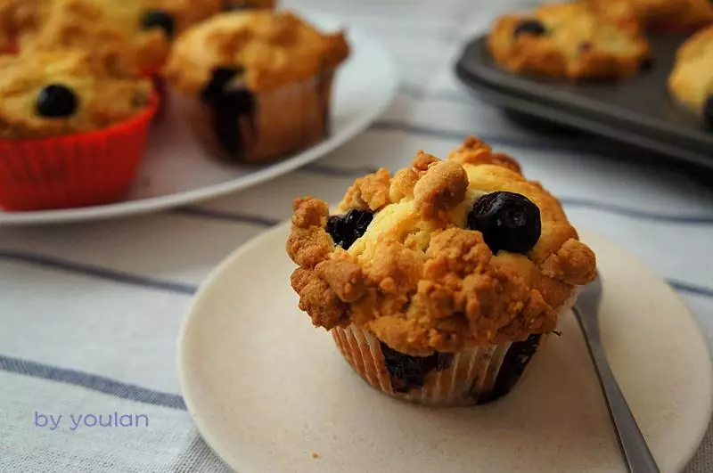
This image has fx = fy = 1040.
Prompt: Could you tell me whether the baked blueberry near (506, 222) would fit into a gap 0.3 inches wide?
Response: No

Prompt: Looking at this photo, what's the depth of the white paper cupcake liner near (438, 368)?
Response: 10.5 inches

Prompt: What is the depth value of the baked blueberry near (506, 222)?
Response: 10.2 inches

